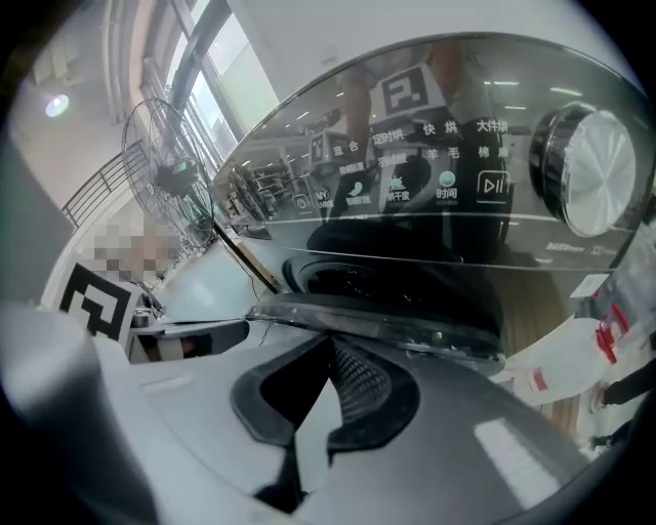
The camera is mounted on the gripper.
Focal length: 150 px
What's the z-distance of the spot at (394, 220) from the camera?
The range from the camera to the spot at (394, 220) is 9.9 centimetres.

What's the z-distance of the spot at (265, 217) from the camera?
The range from the camera to the spot at (265, 217) is 18.4 centimetres.

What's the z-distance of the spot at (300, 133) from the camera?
The range from the camera to the spot at (300, 133) is 8.5 centimetres.

